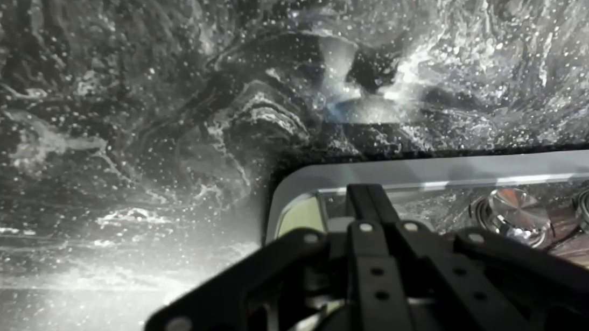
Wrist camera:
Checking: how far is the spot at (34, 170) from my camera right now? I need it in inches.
About 7.8 in.
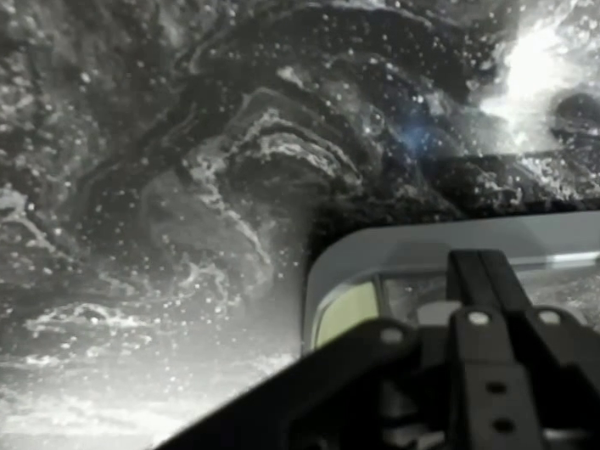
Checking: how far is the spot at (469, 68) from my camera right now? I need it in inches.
About 6.6 in.
